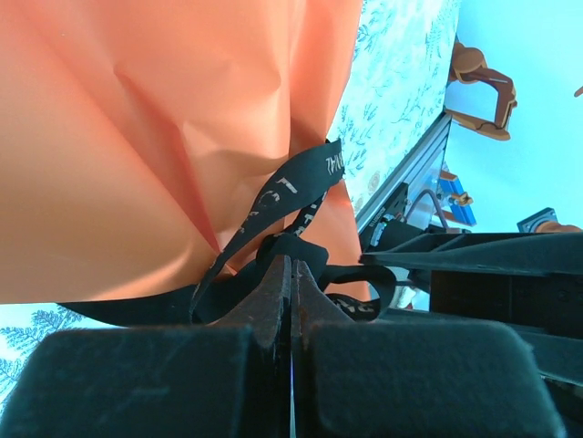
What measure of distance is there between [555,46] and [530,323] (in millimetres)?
529

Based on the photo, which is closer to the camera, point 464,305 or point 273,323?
point 273,323

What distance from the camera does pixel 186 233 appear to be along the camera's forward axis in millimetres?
145

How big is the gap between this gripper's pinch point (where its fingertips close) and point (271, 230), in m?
0.028

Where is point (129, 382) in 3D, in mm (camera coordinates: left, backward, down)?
(14, -31, 14)

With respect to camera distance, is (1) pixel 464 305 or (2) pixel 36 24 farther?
(1) pixel 464 305

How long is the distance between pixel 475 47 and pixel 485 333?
69.5cm

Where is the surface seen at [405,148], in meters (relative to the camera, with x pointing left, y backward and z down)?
(-0.174, -0.527, -0.106)

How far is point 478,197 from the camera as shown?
755 millimetres

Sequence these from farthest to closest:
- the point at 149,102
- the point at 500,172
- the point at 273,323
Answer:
1. the point at 500,172
2. the point at 149,102
3. the point at 273,323

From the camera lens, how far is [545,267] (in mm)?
173

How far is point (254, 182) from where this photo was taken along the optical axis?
17.4 cm

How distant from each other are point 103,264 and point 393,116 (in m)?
0.399

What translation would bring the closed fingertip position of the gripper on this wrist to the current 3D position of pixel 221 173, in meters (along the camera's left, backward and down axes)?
(0.031, -0.011, -0.039)

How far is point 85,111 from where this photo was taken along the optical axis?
12.1cm

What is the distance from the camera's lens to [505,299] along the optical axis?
7.98 inches

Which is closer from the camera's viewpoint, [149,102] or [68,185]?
[68,185]

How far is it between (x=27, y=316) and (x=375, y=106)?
0.359 meters

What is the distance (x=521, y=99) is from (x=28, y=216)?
27.74 inches

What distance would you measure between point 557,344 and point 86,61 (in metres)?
0.233

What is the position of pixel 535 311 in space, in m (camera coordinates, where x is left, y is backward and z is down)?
(-0.133, -0.190, 0.049)

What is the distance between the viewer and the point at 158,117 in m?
0.142

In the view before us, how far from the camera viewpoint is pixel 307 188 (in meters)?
0.180

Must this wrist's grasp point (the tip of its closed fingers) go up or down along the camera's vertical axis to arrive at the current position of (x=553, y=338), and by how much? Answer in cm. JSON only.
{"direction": "down", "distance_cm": 3.7}

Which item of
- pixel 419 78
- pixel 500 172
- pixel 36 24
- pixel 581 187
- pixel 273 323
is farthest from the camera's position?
pixel 500 172

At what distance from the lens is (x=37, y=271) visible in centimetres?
12.0

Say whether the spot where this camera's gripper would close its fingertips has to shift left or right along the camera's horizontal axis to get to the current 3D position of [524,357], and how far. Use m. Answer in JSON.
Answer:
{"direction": "right", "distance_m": 0.020}
